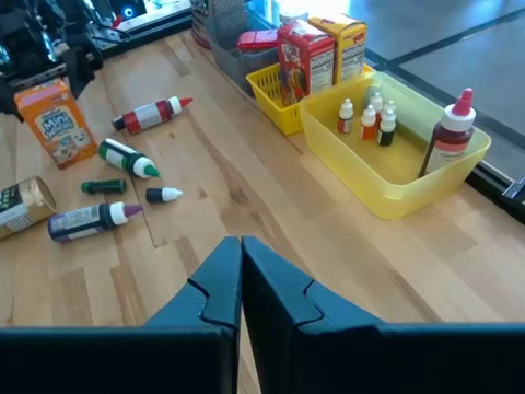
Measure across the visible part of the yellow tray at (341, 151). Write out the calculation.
Actual size ≈ 18.9 cm
Opposite edges: (340, 84), (449, 192)
Size in the image = √((449 − 340)² + (192 − 84)²) = 153 px
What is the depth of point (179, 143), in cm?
55.1
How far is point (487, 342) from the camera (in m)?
0.035
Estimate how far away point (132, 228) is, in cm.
45.4
